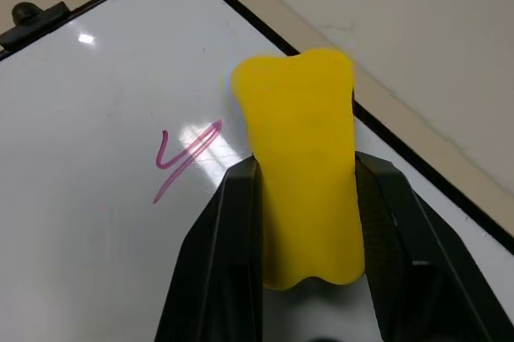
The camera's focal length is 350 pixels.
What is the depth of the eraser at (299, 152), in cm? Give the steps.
Physical size ~ 6.2 cm
Edge pixels: (290, 56), (311, 277)
Size in pixels = sqrt((311 - 290)**2 + (277 - 56)**2) = 222 px
Depth = focal length * physical size / size in pixels = 350 * 6.2 / 222 = 9.8 cm
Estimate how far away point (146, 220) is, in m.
0.119
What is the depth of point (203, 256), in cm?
6.5
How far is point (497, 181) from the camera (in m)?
0.120
